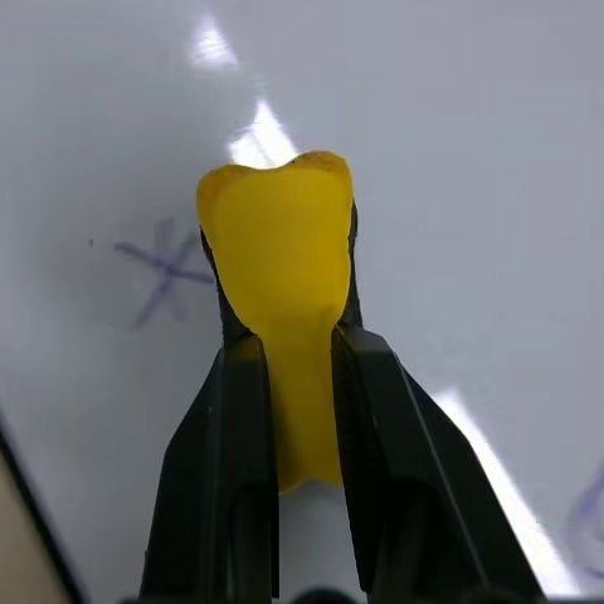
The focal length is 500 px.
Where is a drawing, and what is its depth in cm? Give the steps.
Pixel: (166, 261)
Opposite edges: (156, 233), (177, 319)
Apparent size = √((177 - 156)² + (319 - 233)²) = 89 px
Physical size ≈ 2.9 cm
Depth = focal length · physical size / apparent size = 500 · 2.9 / 89 = 16.3 cm
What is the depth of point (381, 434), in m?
0.066
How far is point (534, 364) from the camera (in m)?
0.155
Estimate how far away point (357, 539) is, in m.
0.076
